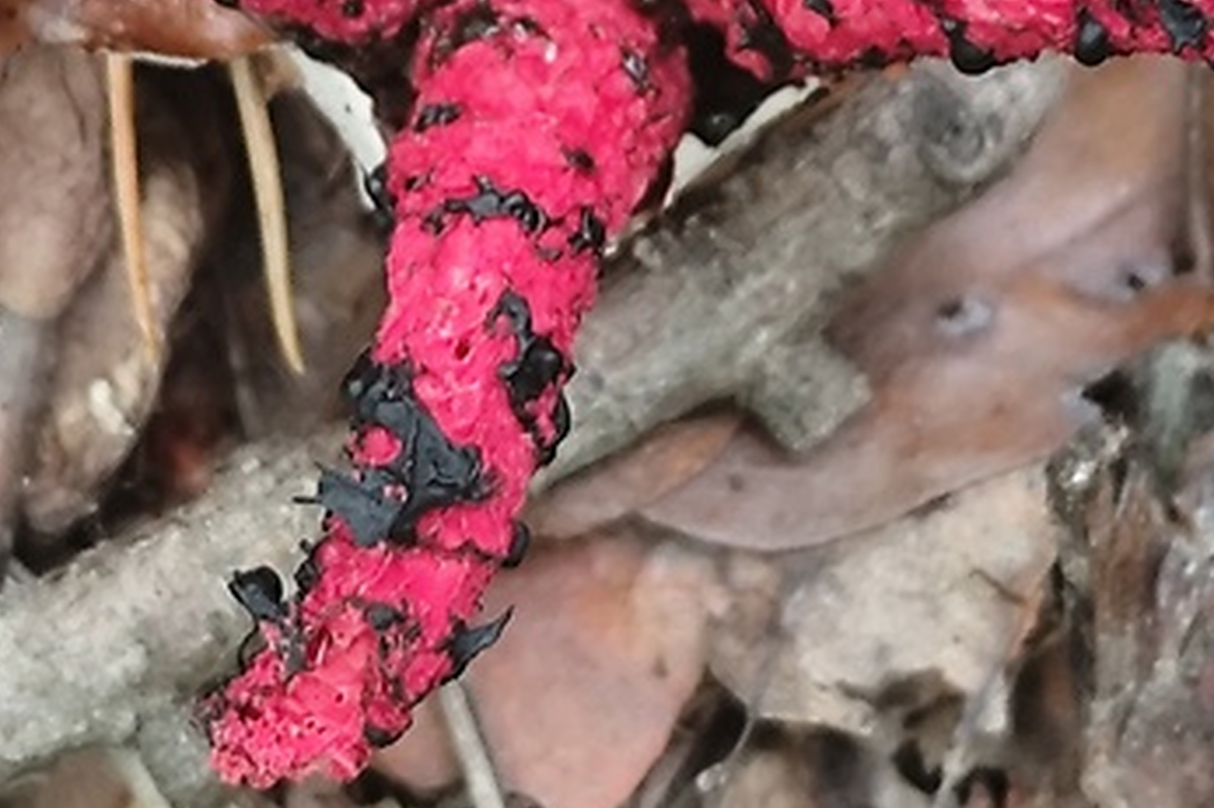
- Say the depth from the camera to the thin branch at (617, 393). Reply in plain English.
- The thin branch at (617, 393) sits about 25.5cm away.
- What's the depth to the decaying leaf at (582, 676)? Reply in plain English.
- Close to 26.6cm.
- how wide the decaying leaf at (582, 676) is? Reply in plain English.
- The decaying leaf at (582, 676): about 2.0cm.
